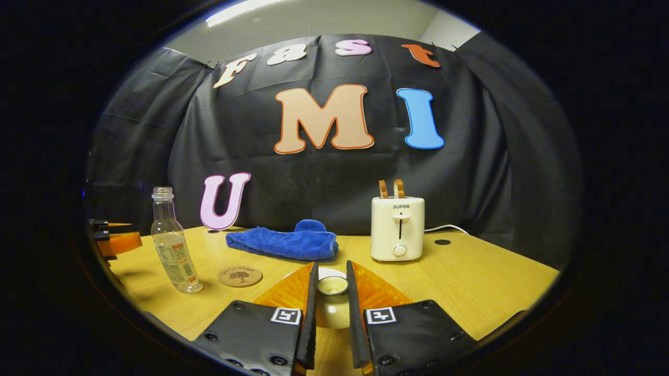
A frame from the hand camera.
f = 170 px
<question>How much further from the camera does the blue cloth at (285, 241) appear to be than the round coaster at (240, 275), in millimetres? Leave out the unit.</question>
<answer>178</answer>
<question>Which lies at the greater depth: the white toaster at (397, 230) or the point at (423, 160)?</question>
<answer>point at (423, 160)</answer>
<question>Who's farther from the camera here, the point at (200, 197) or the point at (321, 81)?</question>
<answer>point at (200, 197)</answer>
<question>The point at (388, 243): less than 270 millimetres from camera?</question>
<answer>no</answer>
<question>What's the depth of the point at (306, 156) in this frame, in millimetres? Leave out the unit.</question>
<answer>646</answer>
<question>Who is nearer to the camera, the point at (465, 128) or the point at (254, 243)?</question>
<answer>point at (254, 243)</answer>
